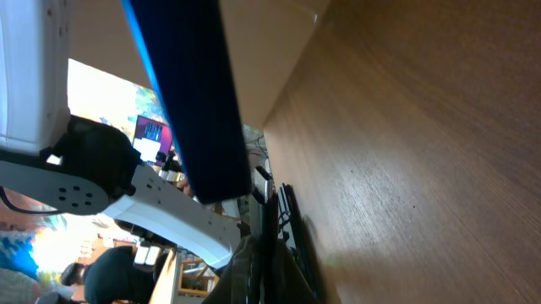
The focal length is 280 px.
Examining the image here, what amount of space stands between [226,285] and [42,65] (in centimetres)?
25.4

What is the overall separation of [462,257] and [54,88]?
42.7cm

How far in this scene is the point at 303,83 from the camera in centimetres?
76.2

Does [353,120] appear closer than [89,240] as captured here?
Yes

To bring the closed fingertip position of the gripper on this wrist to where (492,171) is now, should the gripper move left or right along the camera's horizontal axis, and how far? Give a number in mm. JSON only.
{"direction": "right", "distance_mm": 229}

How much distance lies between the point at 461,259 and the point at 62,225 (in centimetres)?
338.6

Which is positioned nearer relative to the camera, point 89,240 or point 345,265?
point 345,265

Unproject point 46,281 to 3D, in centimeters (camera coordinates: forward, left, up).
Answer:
(275.5, 225.0, -132.4)

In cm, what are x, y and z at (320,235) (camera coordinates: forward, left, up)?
(49.7, -9.6, -15.2)

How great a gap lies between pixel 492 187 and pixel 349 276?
0.741 ft

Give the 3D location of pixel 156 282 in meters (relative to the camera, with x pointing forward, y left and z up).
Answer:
(1.897, 0.774, -0.916)

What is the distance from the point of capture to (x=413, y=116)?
1.268ft

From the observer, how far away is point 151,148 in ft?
7.770

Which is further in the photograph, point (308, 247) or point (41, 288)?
point (41, 288)

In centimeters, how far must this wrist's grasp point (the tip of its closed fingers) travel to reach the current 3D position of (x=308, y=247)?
45.8

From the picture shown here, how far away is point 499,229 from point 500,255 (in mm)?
24

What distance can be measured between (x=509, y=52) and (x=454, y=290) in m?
0.261

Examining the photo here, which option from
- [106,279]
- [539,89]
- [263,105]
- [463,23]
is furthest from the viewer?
[106,279]

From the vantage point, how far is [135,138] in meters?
2.345

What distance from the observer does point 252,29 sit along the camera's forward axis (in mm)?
764

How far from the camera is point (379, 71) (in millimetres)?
484

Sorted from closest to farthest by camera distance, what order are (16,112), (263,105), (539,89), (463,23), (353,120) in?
(16,112)
(539,89)
(463,23)
(353,120)
(263,105)

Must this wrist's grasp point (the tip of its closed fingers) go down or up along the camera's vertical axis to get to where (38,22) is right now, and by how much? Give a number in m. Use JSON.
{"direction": "up", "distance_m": 0.129}

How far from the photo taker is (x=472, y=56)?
1.090 feet

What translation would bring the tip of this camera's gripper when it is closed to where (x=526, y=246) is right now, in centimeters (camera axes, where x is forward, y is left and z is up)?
(14.2, -22.5, -4.8)

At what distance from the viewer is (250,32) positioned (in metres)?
0.767

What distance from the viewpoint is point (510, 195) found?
0.846 ft
